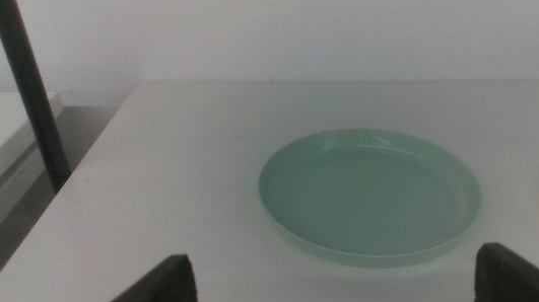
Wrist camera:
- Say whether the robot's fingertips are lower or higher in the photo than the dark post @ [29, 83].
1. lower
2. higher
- 1
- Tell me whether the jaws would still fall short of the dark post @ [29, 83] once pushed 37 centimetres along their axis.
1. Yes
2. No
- 2
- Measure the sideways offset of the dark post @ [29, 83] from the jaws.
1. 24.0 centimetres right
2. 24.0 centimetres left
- 2
